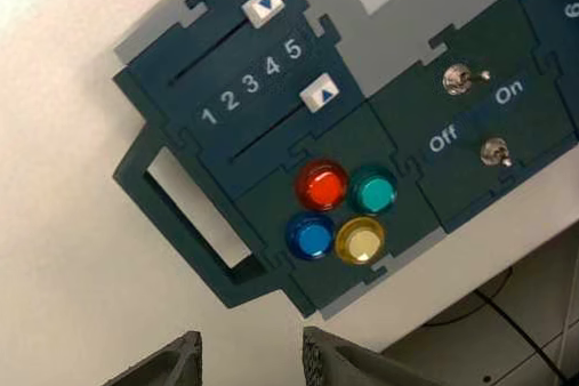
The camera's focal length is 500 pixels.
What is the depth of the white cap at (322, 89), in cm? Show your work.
True span ≈ 2.0 cm
Edge pixels: (304, 104), (334, 81)
Span in the image = sqrt((334 - 304)^2 + (104 - 81)^2) = 38 px
Distance = focal length * true span / span in the image = 500 * 2.0 / 38 = 26.3 cm
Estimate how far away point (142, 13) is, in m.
0.341
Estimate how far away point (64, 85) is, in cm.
35.4
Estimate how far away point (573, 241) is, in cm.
62.2
